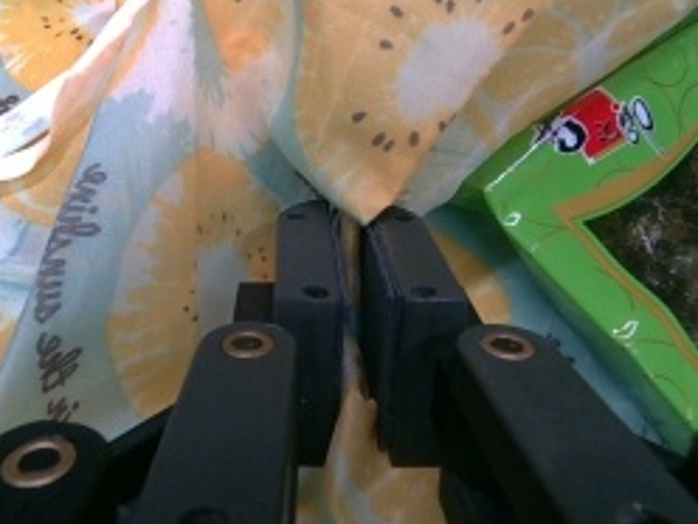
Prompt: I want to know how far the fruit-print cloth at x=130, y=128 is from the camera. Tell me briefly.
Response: From the lens, the fruit-print cloth at x=130, y=128 is about 0.075 m away.

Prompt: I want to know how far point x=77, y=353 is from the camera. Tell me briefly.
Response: From the lens, point x=77, y=353 is about 0.072 m away.

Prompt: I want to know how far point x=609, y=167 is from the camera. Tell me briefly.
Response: From the lens, point x=609, y=167 is about 0.109 m away.

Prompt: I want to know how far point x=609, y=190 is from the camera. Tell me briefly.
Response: From the lens, point x=609, y=190 is about 0.108 m away.

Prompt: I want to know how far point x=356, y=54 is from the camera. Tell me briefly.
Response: From the lens, point x=356, y=54 is about 0.080 m away.

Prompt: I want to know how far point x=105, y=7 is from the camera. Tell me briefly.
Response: From the lens, point x=105, y=7 is about 0.118 m away.

